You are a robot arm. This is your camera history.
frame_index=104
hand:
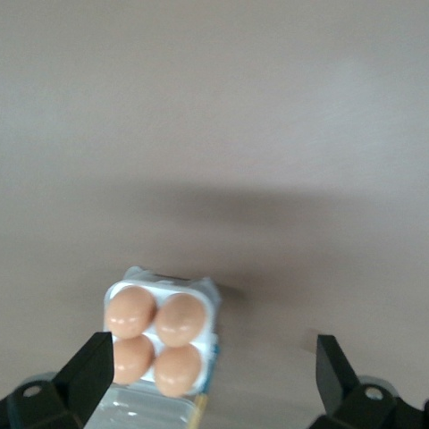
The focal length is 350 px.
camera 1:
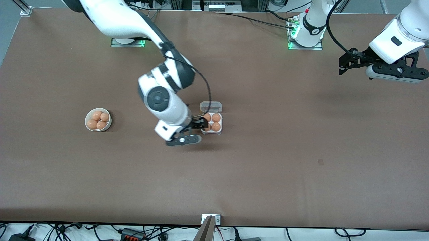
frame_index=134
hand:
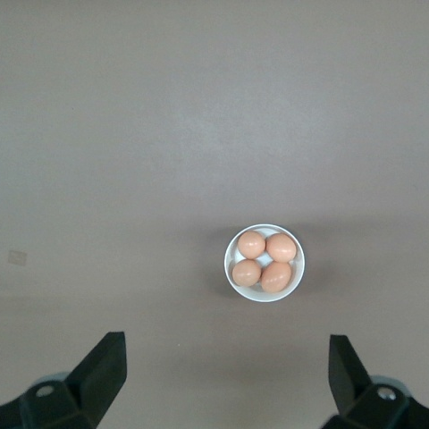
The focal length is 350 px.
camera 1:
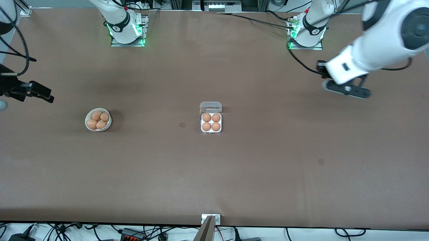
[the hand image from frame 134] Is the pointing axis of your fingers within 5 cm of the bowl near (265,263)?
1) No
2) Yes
1
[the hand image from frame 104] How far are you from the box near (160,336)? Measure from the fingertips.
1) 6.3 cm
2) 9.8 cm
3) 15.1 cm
3
